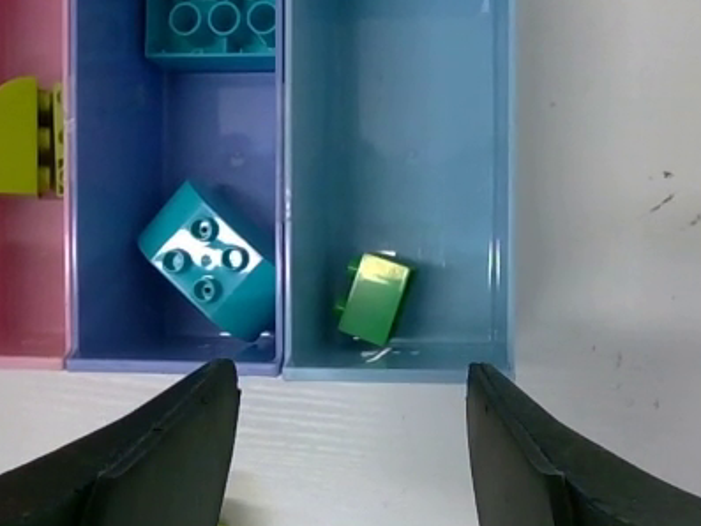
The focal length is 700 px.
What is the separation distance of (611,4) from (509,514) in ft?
0.802

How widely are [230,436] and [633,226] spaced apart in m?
0.200

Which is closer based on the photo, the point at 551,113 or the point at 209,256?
the point at 209,256

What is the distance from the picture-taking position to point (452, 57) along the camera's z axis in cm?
28.9

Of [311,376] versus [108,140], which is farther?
[108,140]

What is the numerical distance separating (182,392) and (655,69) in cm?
24.0

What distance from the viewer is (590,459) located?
0.294 feet

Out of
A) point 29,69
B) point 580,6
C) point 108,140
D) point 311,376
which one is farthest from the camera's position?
point 29,69

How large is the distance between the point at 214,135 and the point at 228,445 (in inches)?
7.36

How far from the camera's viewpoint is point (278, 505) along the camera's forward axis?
29.8 centimetres

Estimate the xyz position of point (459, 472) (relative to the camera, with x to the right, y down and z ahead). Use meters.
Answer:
(0.046, 0.088, 0.286)

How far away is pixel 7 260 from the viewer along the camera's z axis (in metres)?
0.316

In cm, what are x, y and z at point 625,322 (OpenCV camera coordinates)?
(11.2, 2.4, 27.7)

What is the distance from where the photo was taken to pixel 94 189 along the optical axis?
0.820 feet

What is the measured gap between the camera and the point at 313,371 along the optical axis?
224 mm

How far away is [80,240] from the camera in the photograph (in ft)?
0.789

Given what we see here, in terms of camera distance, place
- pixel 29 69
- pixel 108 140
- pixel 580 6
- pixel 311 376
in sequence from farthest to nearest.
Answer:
pixel 29 69
pixel 580 6
pixel 108 140
pixel 311 376

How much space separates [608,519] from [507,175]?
0.578ft

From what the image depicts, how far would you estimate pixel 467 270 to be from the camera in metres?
0.286

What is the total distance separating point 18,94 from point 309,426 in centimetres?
18.0

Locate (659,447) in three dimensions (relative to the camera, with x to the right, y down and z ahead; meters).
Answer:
(0.126, 0.075, 0.274)

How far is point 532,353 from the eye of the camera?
28.3 cm
